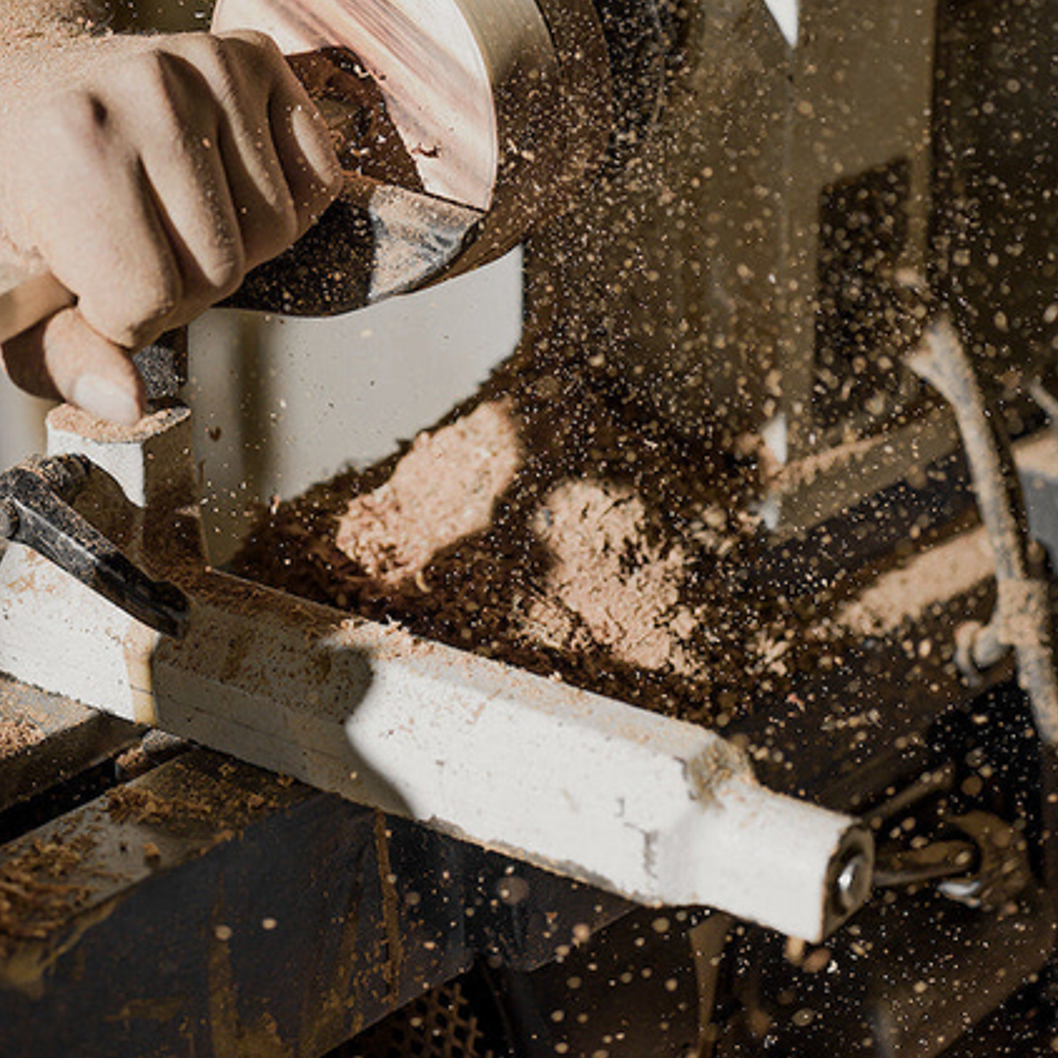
Q1. Looking at this photo, what's the depth of the spinning wood blank (millimetres)?
A1. About 680 mm.

Q2. Find the distance between the clamping lever located at (76,540) and the camera. [millimetres]
A2. About 655 mm.

Q3. Estimate the real-world distance between the clamping lever located at (76,540) and the spinning wood blank located at (439,48). [millimetres]
A3. About 154 mm.

